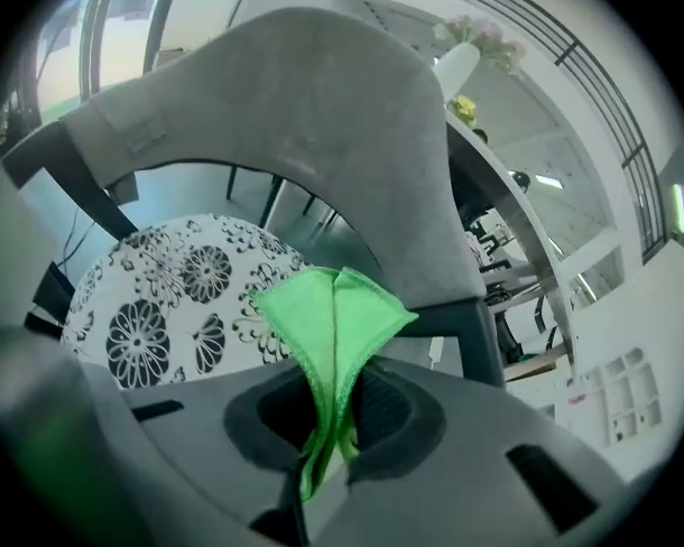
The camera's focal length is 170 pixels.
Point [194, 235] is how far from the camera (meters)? 0.197 m
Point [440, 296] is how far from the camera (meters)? 0.187 m
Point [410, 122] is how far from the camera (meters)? 0.159 m
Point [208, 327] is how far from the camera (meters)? 0.170 m
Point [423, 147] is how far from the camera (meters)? 0.168 m
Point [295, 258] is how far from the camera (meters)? 0.285 m
